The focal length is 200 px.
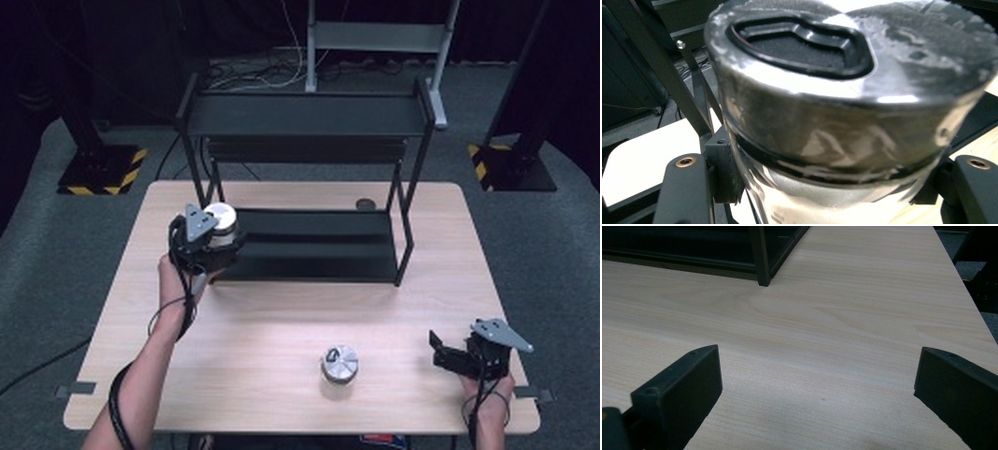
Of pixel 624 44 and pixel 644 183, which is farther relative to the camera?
pixel 624 44

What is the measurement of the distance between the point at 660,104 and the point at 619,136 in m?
0.306

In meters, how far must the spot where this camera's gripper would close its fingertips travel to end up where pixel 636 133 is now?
1.592

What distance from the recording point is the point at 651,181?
0.314m

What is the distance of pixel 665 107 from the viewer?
4.651 ft

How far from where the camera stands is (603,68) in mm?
1118

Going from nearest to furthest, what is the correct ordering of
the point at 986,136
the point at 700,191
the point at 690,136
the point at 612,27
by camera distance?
the point at 700,191, the point at 986,136, the point at 690,136, the point at 612,27

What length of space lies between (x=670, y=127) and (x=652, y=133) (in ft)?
0.105

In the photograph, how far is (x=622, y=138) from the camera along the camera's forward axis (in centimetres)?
127.1

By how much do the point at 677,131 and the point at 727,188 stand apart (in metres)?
0.361

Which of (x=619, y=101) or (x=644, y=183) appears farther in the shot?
(x=619, y=101)

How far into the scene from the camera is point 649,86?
1.265 metres

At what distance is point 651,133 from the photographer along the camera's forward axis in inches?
14.93

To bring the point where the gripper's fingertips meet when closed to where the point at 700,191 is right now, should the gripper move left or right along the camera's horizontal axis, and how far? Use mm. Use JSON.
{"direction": "left", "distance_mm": 38}

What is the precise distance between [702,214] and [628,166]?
15.48 inches

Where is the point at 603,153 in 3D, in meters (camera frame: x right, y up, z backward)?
(-1.112, -0.234, -1.140)

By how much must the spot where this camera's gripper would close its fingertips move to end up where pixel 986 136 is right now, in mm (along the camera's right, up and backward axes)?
(230, -24, -146)

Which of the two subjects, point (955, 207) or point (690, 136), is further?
point (690, 136)

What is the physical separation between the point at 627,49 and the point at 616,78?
19.4 centimetres

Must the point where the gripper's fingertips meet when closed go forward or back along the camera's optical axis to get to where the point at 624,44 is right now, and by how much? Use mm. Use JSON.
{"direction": "forward", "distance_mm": 973}

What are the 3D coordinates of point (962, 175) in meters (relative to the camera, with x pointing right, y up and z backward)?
(0.051, -0.020, -0.064)

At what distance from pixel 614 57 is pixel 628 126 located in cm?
48.6

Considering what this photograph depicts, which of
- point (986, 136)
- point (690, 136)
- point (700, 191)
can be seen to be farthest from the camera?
point (690, 136)

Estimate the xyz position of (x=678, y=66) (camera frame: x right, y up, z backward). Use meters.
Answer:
(-1.126, 0.429, -1.858)

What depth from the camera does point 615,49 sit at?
3.564 ft

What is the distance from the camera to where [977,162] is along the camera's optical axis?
6.9 centimetres

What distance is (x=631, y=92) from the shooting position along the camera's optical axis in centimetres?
124.8
